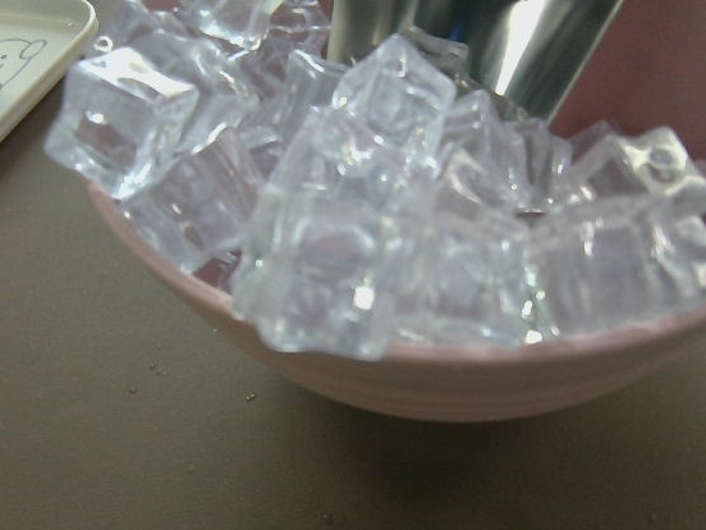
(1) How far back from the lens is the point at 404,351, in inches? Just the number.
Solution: 4.1
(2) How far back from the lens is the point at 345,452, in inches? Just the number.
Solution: 7.7
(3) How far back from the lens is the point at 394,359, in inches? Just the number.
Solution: 4.2
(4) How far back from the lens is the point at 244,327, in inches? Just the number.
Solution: 4.5
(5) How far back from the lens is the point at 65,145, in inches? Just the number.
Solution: 5.5
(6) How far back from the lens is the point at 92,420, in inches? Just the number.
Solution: 8.3
